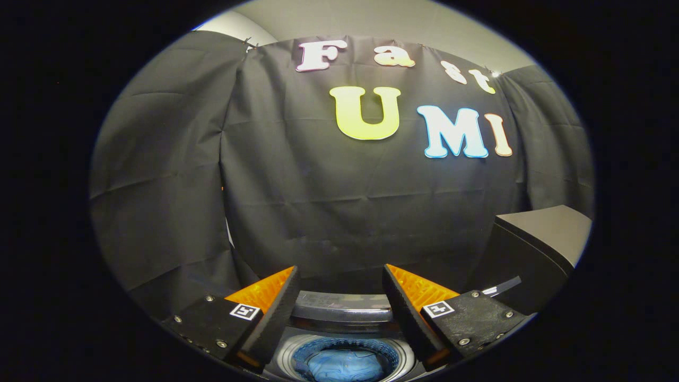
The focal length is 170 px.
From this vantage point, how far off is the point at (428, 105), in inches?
25.9 inches from the camera.
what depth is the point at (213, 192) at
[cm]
Estimated at 50.6 centimetres.
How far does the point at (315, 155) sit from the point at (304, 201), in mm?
They're about 223 millimetres apart.
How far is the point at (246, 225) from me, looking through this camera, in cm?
Estimated at 61.5 centimetres.
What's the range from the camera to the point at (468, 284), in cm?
The point at (468, 284) sits about 78.3 centimetres away.
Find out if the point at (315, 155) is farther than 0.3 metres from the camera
yes
